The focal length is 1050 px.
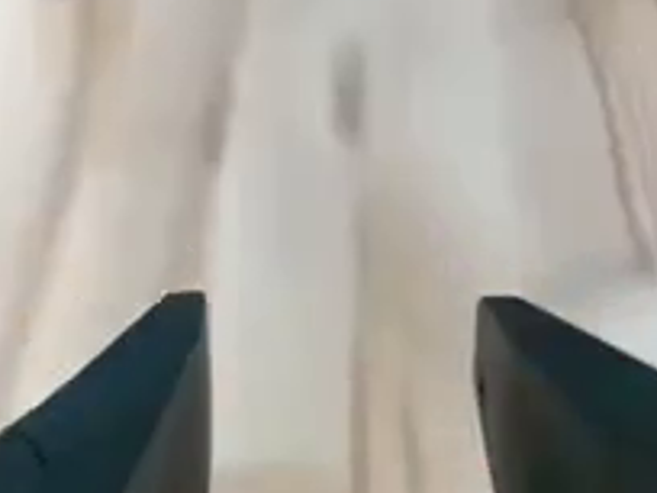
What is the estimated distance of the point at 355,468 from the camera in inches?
9.96

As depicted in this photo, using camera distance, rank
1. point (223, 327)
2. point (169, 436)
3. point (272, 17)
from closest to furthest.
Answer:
point (169, 436) < point (223, 327) < point (272, 17)

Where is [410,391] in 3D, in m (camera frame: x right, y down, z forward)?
(0.020, 0.036, 0.268)

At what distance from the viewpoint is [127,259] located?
0.30 meters

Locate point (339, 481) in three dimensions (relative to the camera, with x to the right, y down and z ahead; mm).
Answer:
(2, 55, 251)

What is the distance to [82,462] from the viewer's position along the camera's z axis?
0.07 meters

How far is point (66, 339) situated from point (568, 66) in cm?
18.9

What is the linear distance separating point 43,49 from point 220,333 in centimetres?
15.5

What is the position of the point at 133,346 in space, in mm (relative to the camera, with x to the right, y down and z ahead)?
(-17, 8, 89)

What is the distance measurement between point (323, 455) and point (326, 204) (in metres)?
0.09

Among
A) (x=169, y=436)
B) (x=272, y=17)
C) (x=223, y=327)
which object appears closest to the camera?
(x=169, y=436)

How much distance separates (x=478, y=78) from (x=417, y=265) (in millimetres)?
87

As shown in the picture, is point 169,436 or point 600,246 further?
point 600,246

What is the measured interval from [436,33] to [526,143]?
0.210ft

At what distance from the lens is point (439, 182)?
32.0 cm

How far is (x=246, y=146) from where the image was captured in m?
0.34

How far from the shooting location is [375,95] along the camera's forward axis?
35.0 cm

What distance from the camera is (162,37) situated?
37.9 centimetres

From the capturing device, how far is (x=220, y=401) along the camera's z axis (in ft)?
0.88

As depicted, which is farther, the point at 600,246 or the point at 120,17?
the point at 120,17

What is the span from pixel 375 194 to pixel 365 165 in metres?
0.01

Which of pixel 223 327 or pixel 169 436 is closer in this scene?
pixel 169 436

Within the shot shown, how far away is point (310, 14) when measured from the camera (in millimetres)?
383
